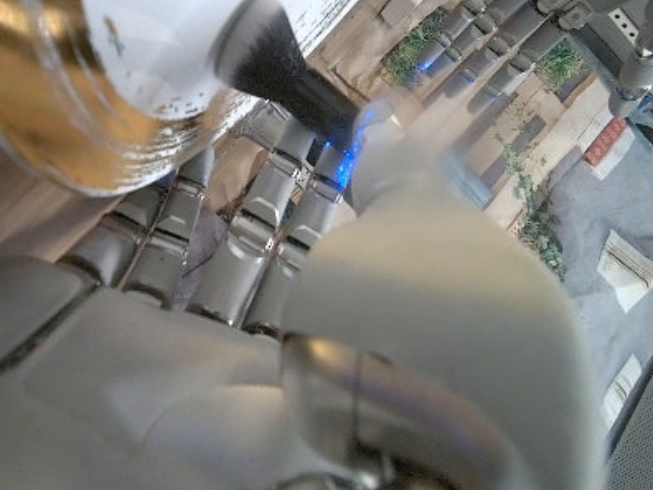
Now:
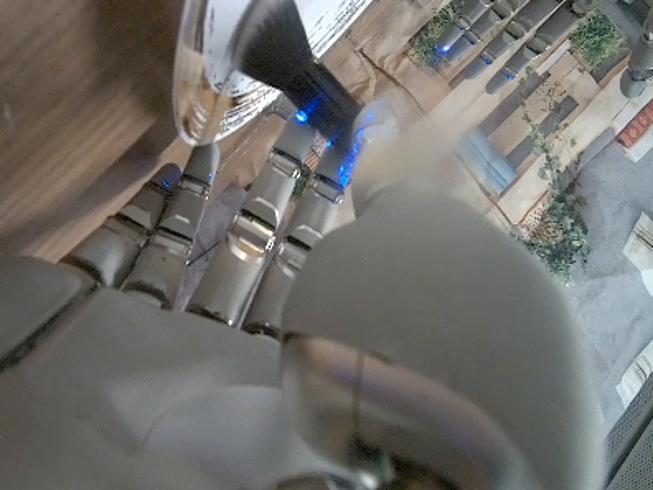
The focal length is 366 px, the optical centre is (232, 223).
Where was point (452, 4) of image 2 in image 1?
[422, 25]
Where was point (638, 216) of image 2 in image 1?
[608, 234]
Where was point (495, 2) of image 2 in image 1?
[477, 16]
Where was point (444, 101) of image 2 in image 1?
[419, 119]
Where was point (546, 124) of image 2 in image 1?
[517, 143]
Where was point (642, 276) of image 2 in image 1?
[616, 293]
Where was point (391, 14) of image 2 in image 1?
[362, 33]
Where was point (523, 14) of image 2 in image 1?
[506, 29]
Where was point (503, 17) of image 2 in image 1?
[485, 32]
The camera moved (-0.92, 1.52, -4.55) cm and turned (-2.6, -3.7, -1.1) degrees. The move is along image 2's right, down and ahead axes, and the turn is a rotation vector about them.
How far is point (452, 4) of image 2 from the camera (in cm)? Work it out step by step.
Same point in image 1: (422, 25)
Lens distortion: small, but non-square pixels can throw off triangulation
Depth ~ 77.1 cm
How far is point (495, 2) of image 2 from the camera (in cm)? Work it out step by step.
Same point in image 1: (477, 16)
Lens distortion: small, but non-square pixels can throw off triangulation
Depth ~ 33.8 cm
